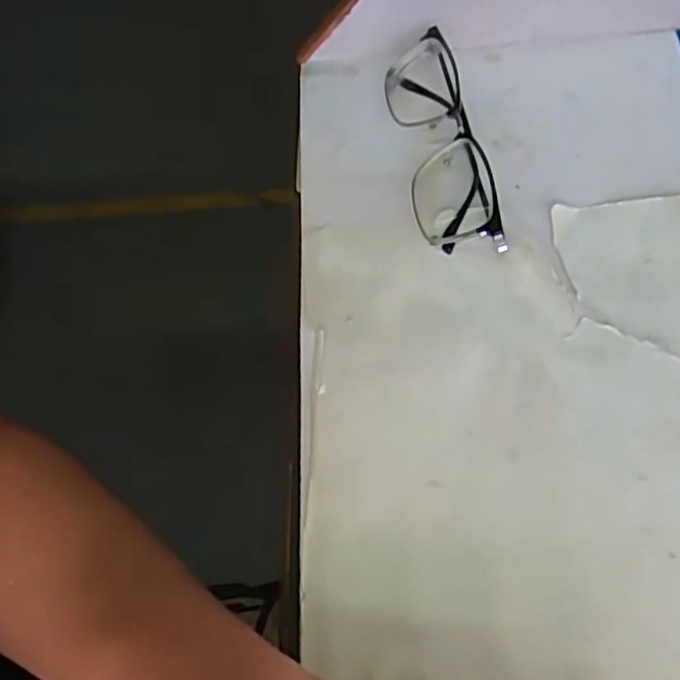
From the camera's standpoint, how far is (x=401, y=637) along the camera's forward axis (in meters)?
0.263

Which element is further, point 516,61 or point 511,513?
point 516,61

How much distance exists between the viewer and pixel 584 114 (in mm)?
394

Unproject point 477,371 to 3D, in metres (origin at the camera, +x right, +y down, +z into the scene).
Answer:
(0.060, 0.014, 0.312)

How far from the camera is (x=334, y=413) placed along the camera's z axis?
0.307 m

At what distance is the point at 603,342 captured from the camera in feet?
1.043

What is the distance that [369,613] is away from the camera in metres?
0.269

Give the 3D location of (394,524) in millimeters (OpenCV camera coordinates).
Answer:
(22, 74, 284)

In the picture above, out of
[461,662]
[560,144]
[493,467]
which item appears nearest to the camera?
[461,662]

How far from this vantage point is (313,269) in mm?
352

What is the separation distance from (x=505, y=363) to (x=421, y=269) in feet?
0.213

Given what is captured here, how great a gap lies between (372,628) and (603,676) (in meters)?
0.083

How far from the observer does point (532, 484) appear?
0.927 ft

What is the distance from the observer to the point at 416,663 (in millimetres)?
258

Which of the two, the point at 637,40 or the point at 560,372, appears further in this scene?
the point at 637,40

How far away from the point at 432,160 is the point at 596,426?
164mm

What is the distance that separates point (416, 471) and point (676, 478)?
0.103m

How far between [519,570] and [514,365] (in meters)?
0.088

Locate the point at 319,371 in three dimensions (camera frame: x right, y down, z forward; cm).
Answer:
(-0.9, 1.4, 31.8)

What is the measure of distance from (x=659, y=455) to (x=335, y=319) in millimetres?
150

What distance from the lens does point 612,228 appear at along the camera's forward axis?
0.353 meters

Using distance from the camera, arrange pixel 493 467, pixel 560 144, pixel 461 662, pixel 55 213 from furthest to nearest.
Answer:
1. pixel 55 213
2. pixel 560 144
3. pixel 493 467
4. pixel 461 662

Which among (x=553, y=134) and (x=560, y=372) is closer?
(x=560, y=372)
